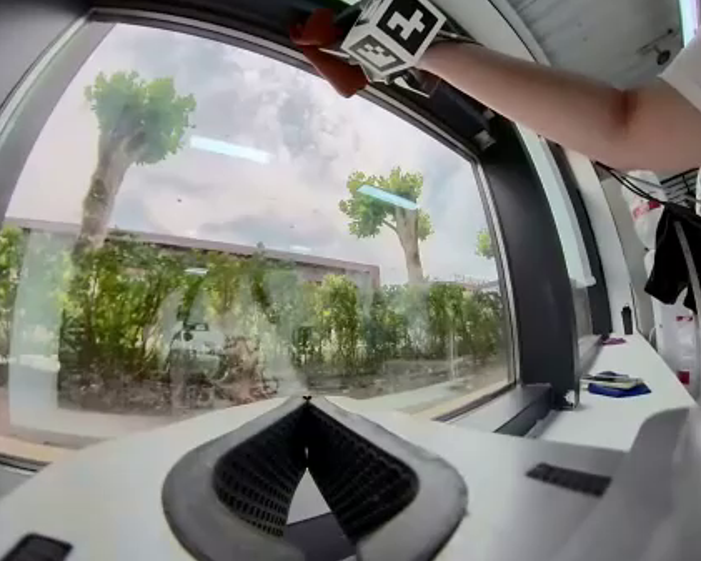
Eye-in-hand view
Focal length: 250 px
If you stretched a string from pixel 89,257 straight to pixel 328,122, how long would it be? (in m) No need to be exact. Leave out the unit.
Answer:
0.39
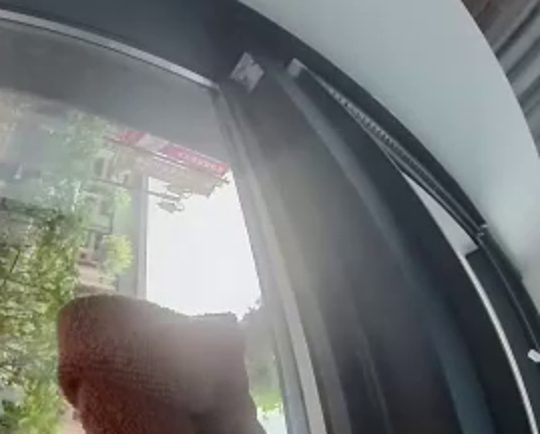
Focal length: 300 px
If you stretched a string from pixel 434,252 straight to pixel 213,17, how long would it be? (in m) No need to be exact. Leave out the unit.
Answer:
0.40
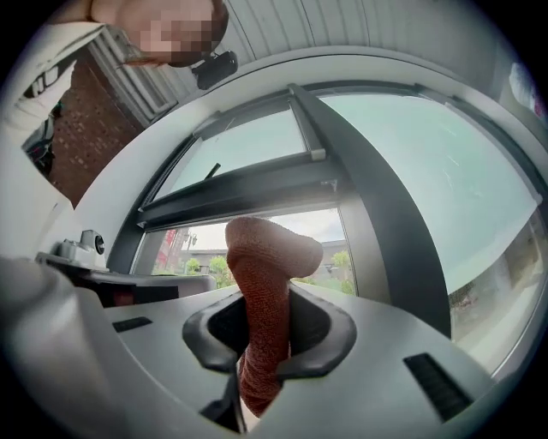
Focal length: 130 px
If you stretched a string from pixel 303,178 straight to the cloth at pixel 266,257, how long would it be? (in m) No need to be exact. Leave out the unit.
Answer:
0.24
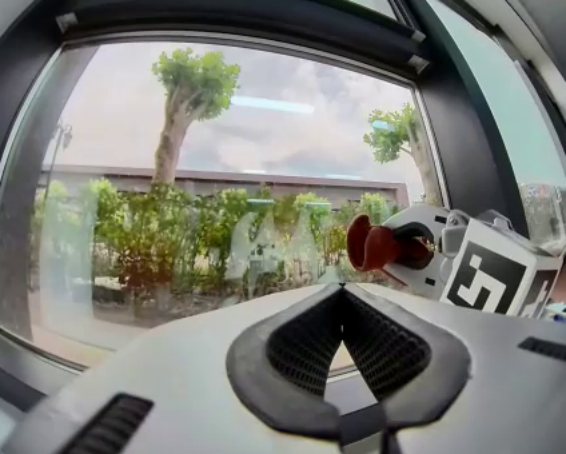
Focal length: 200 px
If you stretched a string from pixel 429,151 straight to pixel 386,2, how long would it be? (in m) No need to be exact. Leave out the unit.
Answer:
0.53
